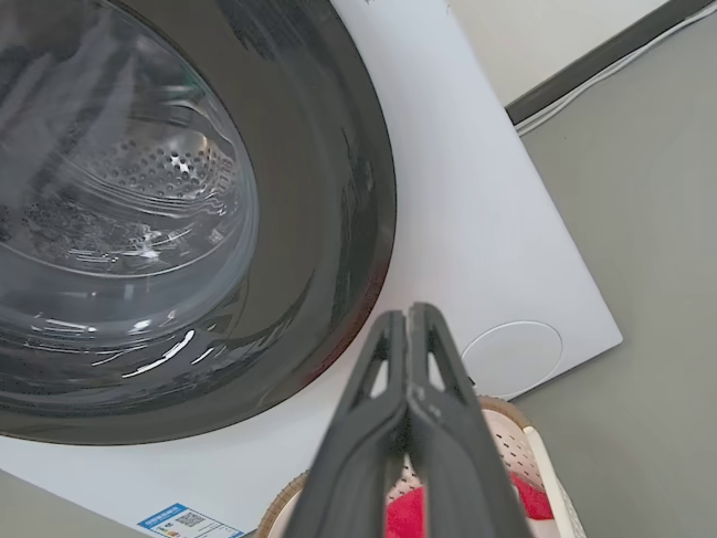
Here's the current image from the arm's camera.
Which of the two, point <189, 138> or point <408, 72>, is further from the camera?

point <189, 138>

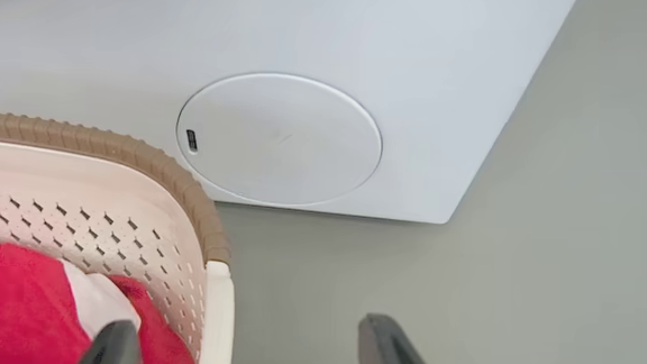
Which of the two, point <27, 260> or point <554, 228>, is further from the camera?

point <554, 228>

